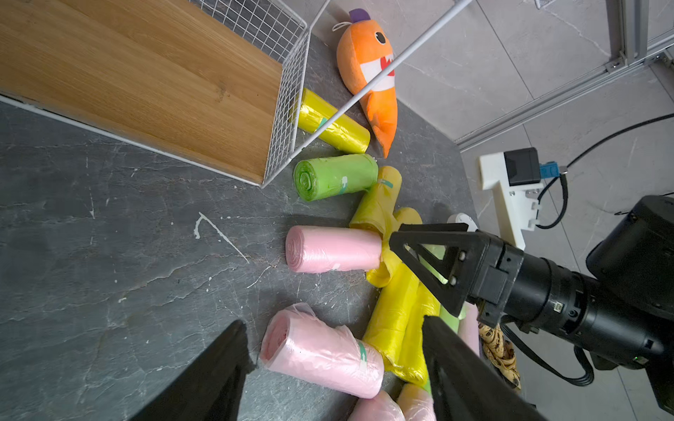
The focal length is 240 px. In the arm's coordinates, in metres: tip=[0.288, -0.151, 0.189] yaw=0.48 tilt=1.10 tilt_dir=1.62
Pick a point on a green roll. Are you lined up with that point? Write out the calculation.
Green roll: pixel (326, 177)
Spot straight below the gripper: (215, 333)
Gap right in the image ≈ 0.085 m
Gap up in the image ≈ 0.165 m
Image right, in the arm's axes = (cos(yaw), sin(yaw)) = (cos(0.48), sin(0.48)) = (0.887, 0.462)
Image up, in the arm's axes = (-sin(yaw), cos(yaw)) = (-0.462, 0.887)
Move = gap right × image right + gap up × image up = 0.085 × (0.887, 0.462) + 0.165 × (-0.462, 0.887) = (-0.001, 0.186) m
Target = tip + move = (0.288, -0.151) + (-0.001, 0.186) = (0.287, 0.035) m
Length of the move = √((-0.001)² + 0.186²) = 0.186 m
Lined up (within 0.02 m)? 0.186 ≥ 0.02, so no
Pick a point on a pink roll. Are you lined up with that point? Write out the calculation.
Pink roll: pixel (310, 351)
Spot straight below the gripper: (215, 333)
Gap right in the image ≈ 0.074 m
Gap up in the image ≈ -0.015 m
Image right, in the arm's axes = (cos(yaw), sin(yaw)) = (cos(0.48), sin(0.48)) = (0.887, 0.462)
Image up, in the arm's axes = (-sin(yaw), cos(yaw)) = (-0.462, 0.887)
Move = gap right × image right + gap up × image up = 0.074 × (0.887, 0.462) + (-0.015) × (-0.462, 0.887) = (0.073, 0.021) m
Target = tip + move = (0.288, -0.151) + (0.073, 0.021) = (0.361, -0.130) m
Length of the move = √(0.073² + 0.021²) = 0.076 m
Lined up (within 0.02 m)? 0.076 ≥ 0.02, so no
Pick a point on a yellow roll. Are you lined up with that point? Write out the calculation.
Yellow roll: pixel (345, 135)
Spot straight below the gripper: (215, 333)
Gap right in the image ≈ 0.125 m
Gap up in the image ≈ 0.258 m
Image right, in the arm's axes = (cos(yaw), sin(yaw)) = (cos(0.48), sin(0.48)) = (0.887, 0.462)
Image up, in the arm's axes = (-sin(yaw), cos(yaw)) = (-0.462, 0.887)
Move = gap right × image right + gap up × image up = 0.125 × (0.887, 0.462) + 0.258 × (-0.462, 0.887) = (-0.008, 0.287) m
Target = tip + move = (0.288, -0.151) + (-0.008, 0.287) = (0.280, 0.136) m
Length of the move = √((-0.008)² + 0.287²) = 0.287 m
Lined up (within 0.02 m)? 0.287 ≥ 0.02, so no
